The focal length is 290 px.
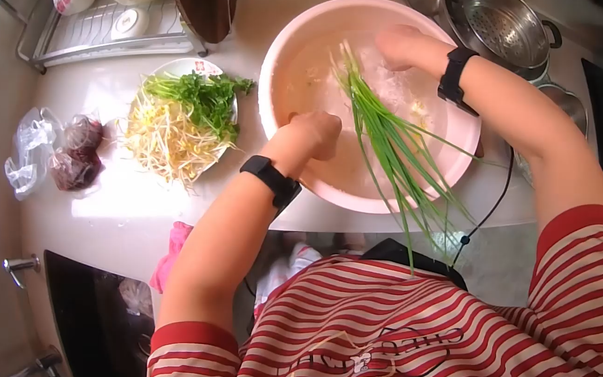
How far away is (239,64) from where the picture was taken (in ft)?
1.651

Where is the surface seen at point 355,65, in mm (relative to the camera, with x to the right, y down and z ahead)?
(89, -209, 448)

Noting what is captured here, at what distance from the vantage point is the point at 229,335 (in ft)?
0.765

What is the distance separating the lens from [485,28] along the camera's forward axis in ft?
1.683

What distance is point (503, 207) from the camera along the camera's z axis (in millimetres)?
478

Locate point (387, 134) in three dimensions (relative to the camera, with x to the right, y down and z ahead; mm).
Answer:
(126, -78, 401)

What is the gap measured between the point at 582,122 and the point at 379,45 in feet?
1.816

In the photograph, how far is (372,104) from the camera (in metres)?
0.422

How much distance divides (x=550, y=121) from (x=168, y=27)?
2.100 feet

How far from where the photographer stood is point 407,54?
325mm

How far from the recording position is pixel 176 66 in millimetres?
459

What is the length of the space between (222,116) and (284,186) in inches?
7.16

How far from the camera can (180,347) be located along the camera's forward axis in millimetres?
190

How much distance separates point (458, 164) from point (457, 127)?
80mm

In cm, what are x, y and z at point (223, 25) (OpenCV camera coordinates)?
(-14.5, -27.7, 43.1)

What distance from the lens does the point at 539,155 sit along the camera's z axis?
0.202 m
